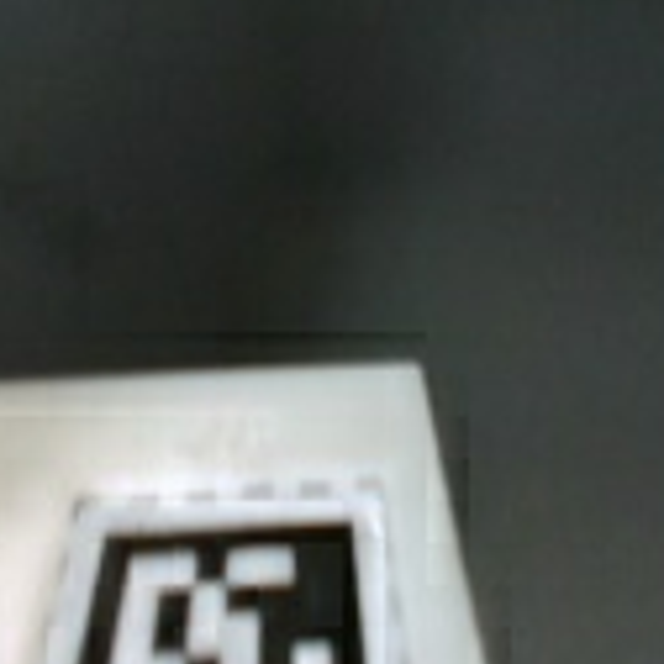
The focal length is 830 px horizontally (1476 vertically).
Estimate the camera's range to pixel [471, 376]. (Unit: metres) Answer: 0.123 meters
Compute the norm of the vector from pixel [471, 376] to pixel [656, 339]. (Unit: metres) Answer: 0.026 meters
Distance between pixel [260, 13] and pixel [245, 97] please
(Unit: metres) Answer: 0.007 meters
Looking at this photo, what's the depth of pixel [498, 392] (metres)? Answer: 0.123 meters
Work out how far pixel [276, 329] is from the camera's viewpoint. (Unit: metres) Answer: 0.122 meters
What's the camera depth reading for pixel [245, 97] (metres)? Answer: 0.115 meters
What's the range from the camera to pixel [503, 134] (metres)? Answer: 0.116 meters
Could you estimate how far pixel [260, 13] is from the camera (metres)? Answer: 0.113 meters
